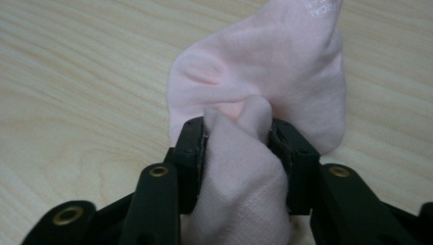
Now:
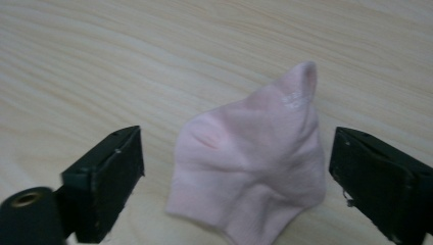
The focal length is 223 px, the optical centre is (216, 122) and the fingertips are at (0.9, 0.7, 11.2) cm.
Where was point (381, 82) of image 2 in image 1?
[410, 34]
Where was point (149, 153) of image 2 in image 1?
[129, 115]
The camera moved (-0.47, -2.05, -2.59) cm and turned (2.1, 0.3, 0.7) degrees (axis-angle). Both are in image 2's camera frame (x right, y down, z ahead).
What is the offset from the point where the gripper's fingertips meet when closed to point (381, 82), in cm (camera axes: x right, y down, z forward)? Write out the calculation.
Match in image 1: (410, 34)
Lens distortion: small
With the camera's turn undone = (410, 34) rotated by (-2.1, -0.3, -0.7) degrees = (404, 41)
Shift in y = 41 - 82 = -41 px
Pixels from centre = 41 - 122 = -81 px
Depth = (focal length * move down - pixels from centre * move ahead) / shift = (223 * (-2.05) - (-81) * (-2.59)) / (-41) = (-457.15 - 209.79) / (-41) = -666.94 / (-41) = 16.3 cm
Right of the camera: about 12.2 cm
Down from the camera: about -3.0 cm
From the fingertips = (right, down, depth) - fingertips = (12.2, -3.0, 16.3) - (0.9, 0.7, 11.2) = (11.3, -3.7, 5.1) cm
Between the fingers? no
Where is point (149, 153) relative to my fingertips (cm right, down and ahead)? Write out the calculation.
Match in image 1: (129, 115)
Lens distortion: small
With the camera's turn undone = (129, 115) rotated by (-2.1, -0.3, -0.7) degrees = (128, 124)
Shift in y = 124 - 153 = -29 px
Pixels from centre = 124 - 122 = 2 px
Depth = (focal length * move down - pixels from centre * move ahead) / shift = (223 * (-2.05) - 2 * (-2.59)) / (-29) = (-457.15 - (-5.18)) / (-29) = -451.97 / (-29) = 15.6 cm
Right of the camera = (x - centre x) * depth / focal length = (149 - 216) * 15.6 / 223 = -4.7 cm
Down from the camera = (y - centre y) * depth / focal length = (153 - 122) * 15.6 / 223 = 2.2 cm
From the fingertips = (right, down, depth) - fingertips = (-4.7, 2.2, 15.6) - (0.9, 0.7, 11.2) = (-5.6, 1.5, 4.4) cm
Between the fingers? no
